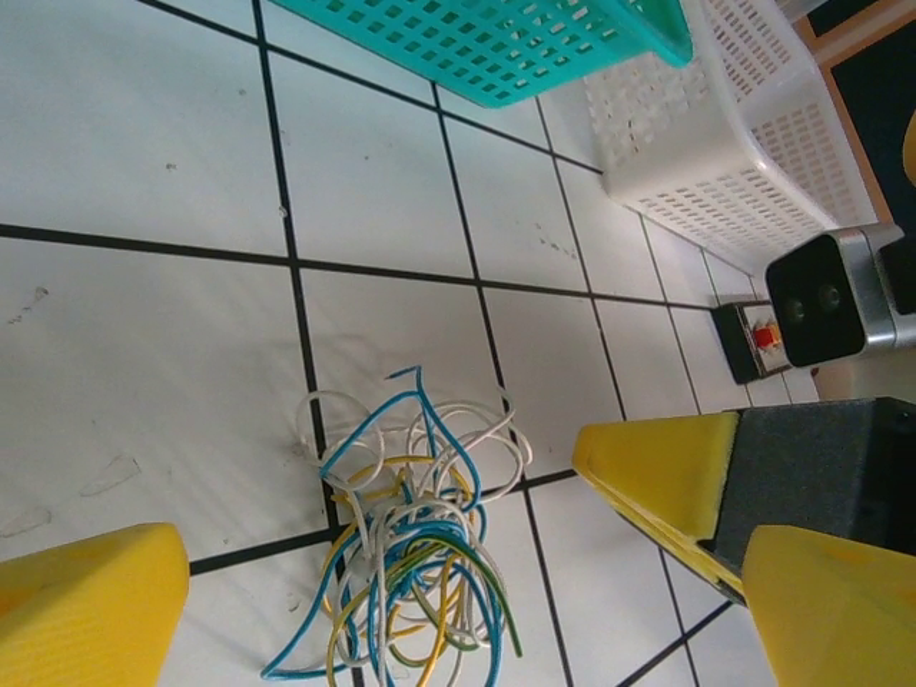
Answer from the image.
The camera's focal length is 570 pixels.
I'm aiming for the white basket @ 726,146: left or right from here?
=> right
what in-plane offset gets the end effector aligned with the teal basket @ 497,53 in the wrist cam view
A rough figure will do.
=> 2 centimeters to the right, then 8 centimeters up
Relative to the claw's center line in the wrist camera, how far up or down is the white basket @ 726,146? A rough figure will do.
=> 3 centimeters up
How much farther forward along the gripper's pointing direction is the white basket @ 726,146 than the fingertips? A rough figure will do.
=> approximately 27 centimeters
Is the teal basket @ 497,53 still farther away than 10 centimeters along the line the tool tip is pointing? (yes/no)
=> yes
